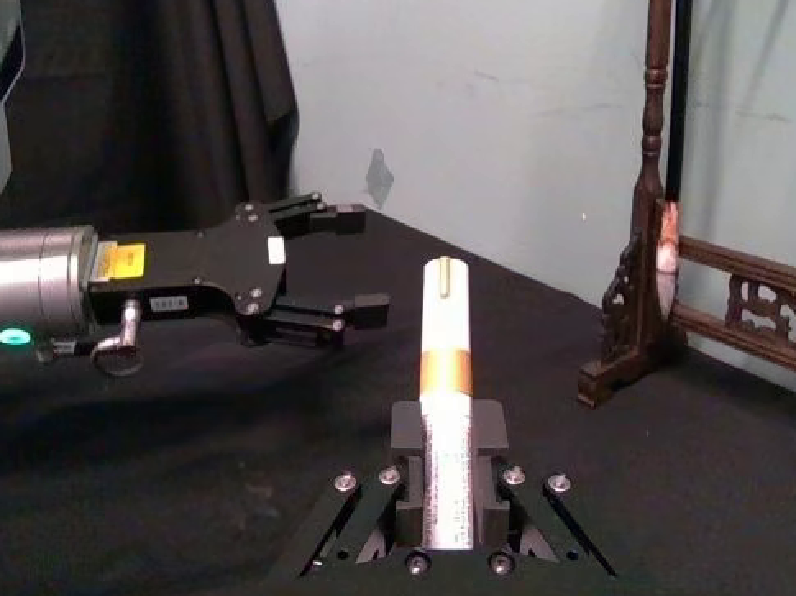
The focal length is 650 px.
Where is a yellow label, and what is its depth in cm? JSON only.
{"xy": [138, 260], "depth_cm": 33.0}
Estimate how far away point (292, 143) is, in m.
1.007
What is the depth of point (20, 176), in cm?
83.2
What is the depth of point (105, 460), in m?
0.390
